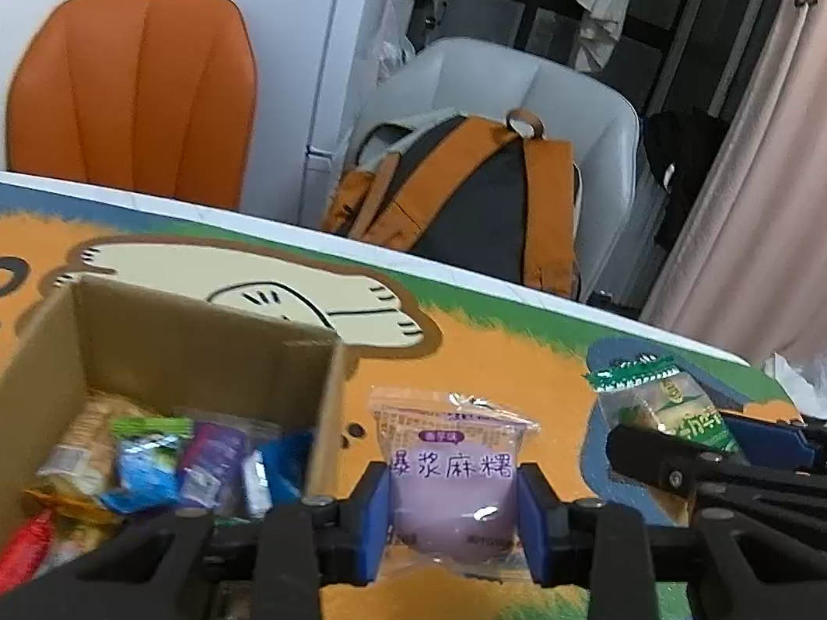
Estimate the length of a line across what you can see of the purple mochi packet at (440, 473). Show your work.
Actual size ~ 4.5 cm
Opposite edges: (425, 555), (456, 394)
Size in the image = sqrt((456 - 425)**2 + (555 - 394)**2) = 164 px
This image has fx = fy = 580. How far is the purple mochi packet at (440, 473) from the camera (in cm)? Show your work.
Depth = focal length * actual size / size in the image = 580 * 4.5 / 164 = 15.9 cm
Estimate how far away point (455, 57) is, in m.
0.891
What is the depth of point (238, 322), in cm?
27.3
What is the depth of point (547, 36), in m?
2.898
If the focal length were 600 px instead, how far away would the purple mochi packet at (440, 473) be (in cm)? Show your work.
Depth = focal length * actual size / size in the image = 600 * 4.5 / 164 = 16.5 cm
